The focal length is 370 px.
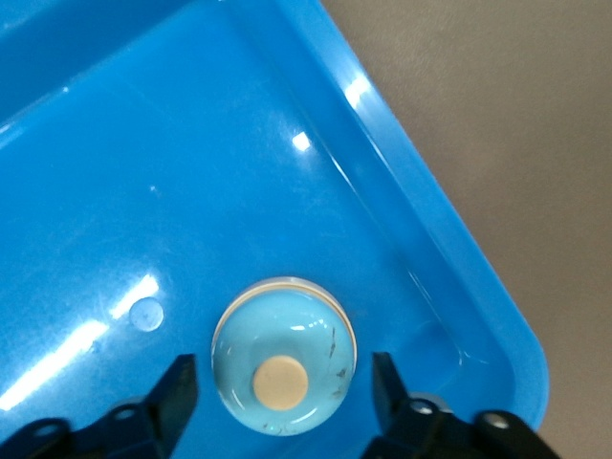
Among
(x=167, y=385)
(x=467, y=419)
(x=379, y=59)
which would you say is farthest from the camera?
(x=379, y=59)

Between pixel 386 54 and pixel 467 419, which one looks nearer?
pixel 467 419

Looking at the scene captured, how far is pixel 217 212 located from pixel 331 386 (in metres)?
0.09

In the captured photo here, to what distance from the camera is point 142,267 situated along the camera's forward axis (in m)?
0.17

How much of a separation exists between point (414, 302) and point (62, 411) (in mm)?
174

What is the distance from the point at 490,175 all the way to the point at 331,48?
9.9 centimetres

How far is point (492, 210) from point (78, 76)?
0.674 ft

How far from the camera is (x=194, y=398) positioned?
149 millimetres

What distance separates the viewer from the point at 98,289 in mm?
171

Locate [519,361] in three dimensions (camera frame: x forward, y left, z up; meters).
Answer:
(0.151, -0.087, -0.054)

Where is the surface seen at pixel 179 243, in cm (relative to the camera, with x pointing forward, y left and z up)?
(17.3, 6.0, -0.6)

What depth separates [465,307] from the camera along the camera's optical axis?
156 millimetres

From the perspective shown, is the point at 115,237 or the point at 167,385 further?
the point at 115,237

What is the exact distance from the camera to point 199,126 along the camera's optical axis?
0.563 feet

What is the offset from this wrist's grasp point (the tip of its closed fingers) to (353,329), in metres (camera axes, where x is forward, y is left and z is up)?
(0.012, -0.032, 0.013)

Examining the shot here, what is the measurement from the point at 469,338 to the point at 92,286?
174 millimetres

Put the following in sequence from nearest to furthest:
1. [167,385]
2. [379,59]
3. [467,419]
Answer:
[167,385] → [467,419] → [379,59]

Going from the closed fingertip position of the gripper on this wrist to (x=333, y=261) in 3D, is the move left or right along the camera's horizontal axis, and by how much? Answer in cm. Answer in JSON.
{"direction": "right", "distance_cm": 2.3}

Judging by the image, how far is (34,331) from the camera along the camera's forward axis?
0.17m

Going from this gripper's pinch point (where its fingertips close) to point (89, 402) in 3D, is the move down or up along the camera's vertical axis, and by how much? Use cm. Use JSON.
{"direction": "down", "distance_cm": 2.1}

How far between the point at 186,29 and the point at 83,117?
0.205ft

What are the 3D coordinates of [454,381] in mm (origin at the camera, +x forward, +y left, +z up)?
(172, -69, -70)

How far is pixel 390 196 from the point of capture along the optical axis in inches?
6.14

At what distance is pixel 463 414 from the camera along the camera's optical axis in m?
0.16

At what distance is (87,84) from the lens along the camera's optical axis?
168mm

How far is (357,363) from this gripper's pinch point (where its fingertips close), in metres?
0.04
